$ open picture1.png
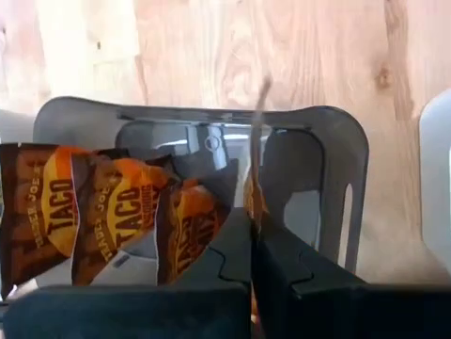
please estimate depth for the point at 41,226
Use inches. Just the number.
6.8
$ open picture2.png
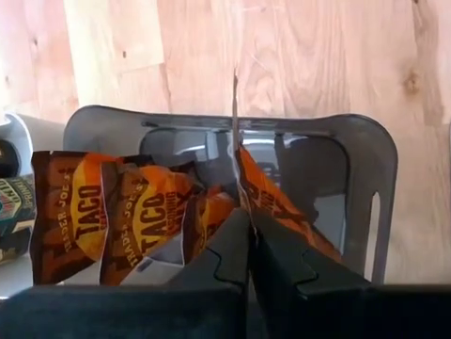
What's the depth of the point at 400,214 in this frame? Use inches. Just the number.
8.8
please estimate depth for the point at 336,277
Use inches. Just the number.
2.4
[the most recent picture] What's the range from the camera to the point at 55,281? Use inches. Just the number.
6.9
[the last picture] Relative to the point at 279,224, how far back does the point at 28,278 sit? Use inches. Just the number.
6.2
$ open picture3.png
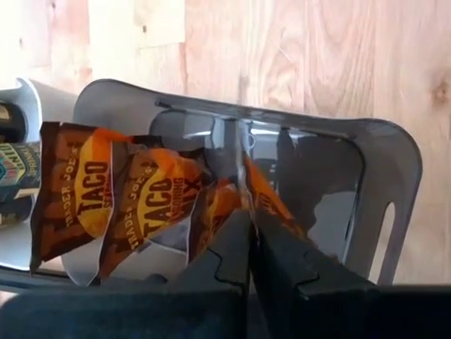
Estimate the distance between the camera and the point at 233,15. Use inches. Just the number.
9.3
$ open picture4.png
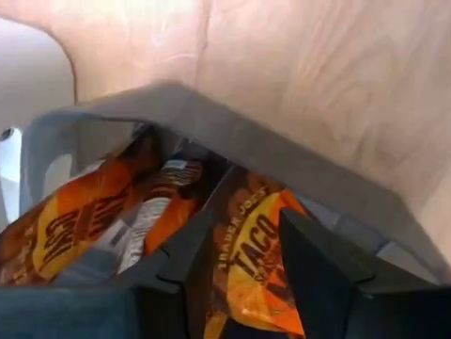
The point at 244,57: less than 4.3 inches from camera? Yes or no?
no
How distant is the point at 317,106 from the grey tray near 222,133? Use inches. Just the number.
2.2
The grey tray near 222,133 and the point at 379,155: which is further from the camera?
point at 379,155
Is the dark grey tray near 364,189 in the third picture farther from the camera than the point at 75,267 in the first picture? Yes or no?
yes
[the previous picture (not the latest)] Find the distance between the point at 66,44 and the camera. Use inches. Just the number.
11.0
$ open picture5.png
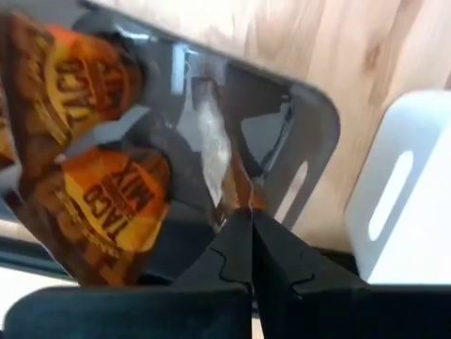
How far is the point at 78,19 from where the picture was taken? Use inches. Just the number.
8.4
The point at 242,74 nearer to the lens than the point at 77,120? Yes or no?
no
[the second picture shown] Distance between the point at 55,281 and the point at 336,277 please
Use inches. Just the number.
6.8
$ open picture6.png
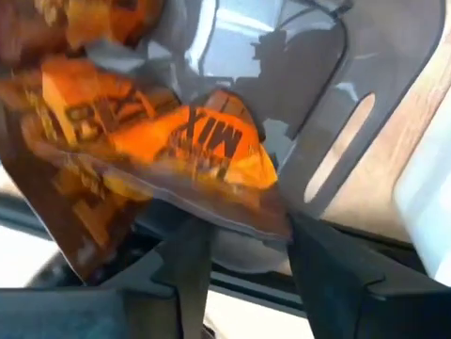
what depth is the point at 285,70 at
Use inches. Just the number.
7.5
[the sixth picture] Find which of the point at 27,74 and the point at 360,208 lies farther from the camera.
point at 360,208
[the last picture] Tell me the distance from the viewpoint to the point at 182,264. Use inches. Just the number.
2.6
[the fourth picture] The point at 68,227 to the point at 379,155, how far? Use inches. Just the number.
6.4
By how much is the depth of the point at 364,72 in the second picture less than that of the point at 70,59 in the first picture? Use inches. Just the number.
1.7
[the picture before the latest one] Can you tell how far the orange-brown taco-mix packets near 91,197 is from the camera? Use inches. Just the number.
6.6
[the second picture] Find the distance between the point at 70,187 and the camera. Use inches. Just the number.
7.0
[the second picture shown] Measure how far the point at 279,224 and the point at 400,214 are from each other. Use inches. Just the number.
6.9
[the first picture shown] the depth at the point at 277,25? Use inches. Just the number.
9.1
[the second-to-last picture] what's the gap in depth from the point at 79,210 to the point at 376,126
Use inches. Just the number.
2.9
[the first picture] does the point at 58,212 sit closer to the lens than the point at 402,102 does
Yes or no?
yes
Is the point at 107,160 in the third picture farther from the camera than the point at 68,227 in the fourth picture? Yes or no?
yes
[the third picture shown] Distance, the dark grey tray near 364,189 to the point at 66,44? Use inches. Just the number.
11.3
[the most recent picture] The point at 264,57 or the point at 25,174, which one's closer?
point at 25,174
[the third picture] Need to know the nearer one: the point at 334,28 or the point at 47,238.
point at 47,238
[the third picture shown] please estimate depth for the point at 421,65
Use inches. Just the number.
8.2
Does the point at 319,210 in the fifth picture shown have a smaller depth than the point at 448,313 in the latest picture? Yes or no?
no
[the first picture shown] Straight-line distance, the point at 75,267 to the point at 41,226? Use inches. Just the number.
2.0
